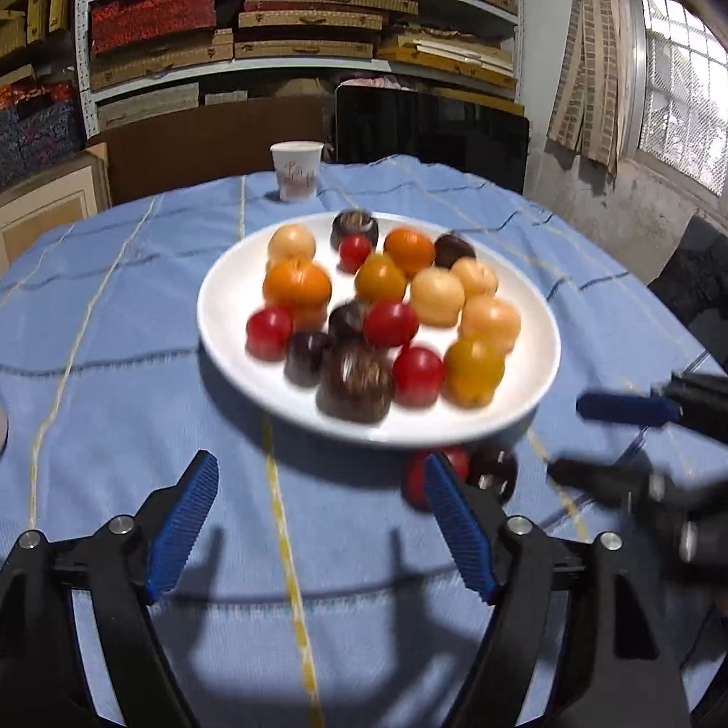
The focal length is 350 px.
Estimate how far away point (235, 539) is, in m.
0.145
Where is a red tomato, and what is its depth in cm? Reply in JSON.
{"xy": [270, 327], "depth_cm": 19.9}
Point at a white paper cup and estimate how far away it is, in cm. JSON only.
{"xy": [295, 160], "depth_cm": 39.7}
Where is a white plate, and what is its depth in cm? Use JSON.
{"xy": [229, 297], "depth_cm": 24.3}
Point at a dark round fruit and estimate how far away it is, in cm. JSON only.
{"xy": [307, 350], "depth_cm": 18.6}
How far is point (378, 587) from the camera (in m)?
0.129
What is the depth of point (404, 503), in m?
0.159
